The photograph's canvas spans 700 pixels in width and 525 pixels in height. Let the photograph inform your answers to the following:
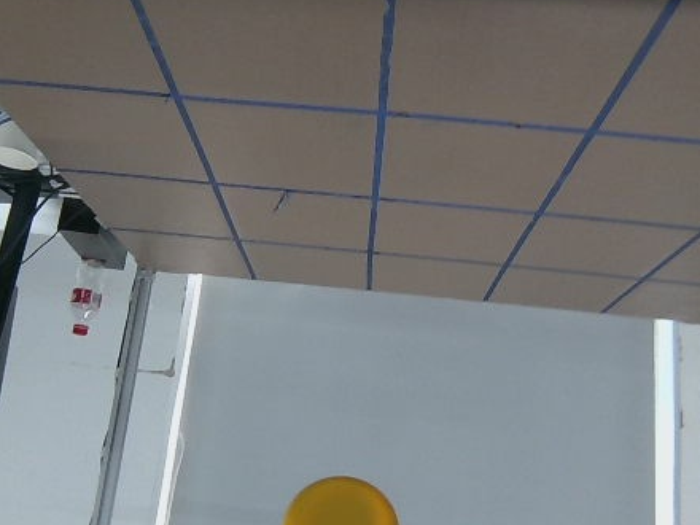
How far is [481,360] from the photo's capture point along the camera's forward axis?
2679 millimetres

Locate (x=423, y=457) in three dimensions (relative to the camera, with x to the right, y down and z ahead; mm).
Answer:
(261, 688, 2580)

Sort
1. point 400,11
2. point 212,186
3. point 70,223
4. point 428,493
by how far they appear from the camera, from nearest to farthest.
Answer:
point 400,11 → point 212,186 → point 70,223 → point 428,493

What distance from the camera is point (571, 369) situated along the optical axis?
8.745 ft

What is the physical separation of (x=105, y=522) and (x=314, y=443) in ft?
4.26

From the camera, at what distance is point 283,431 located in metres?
2.61

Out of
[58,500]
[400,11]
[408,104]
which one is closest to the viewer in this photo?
[400,11]

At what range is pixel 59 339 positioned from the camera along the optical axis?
2542 millimetres

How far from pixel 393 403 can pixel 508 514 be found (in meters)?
0.55

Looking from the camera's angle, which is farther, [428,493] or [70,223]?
[428,493]

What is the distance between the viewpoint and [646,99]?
0.79 metres

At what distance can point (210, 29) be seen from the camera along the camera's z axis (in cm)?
74.8

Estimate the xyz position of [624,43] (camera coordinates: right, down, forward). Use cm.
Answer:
(25.6, -20.3, 71.0)

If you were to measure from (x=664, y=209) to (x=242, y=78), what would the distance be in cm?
60.5

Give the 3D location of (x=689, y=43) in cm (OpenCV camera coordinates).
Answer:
(31.2, -20.1, 70.2)

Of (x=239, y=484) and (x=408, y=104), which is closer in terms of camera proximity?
(x=408, y=104)

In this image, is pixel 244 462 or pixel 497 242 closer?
pixel 497 242

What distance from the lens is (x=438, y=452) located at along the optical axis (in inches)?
101.77

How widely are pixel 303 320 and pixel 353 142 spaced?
1834 mm

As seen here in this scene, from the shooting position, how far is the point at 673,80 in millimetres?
757

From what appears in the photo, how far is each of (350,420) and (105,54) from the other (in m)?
2.00

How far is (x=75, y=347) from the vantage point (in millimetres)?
2532

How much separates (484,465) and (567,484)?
0.952 feet
